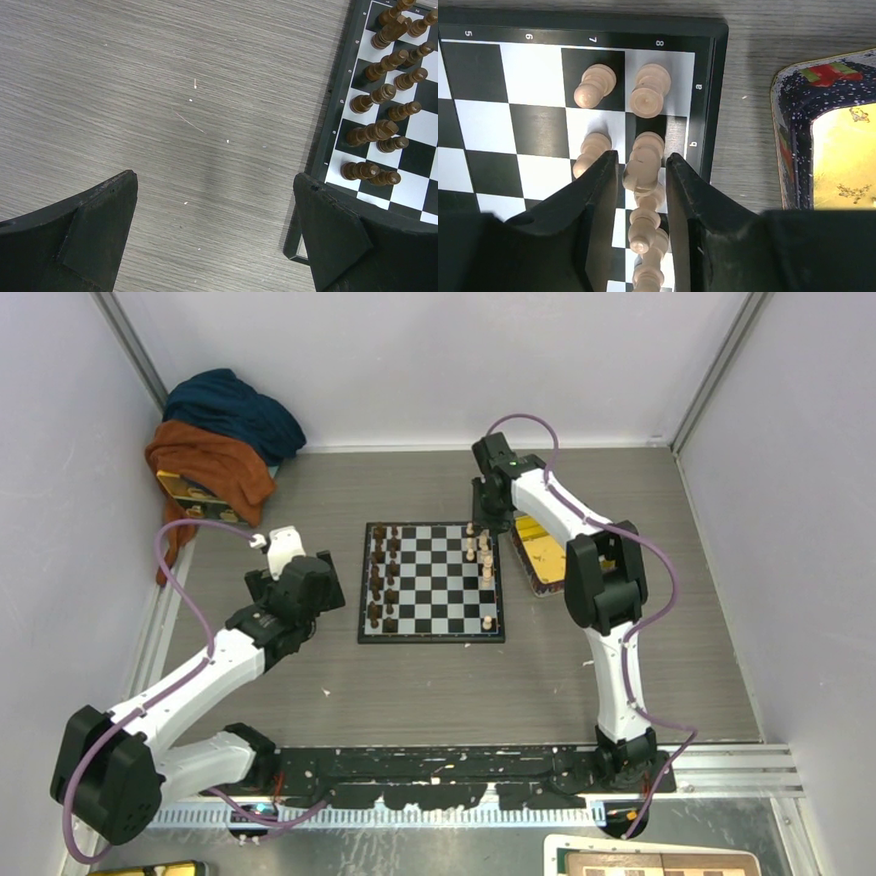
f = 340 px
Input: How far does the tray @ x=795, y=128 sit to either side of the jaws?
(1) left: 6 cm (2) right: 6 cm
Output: 2
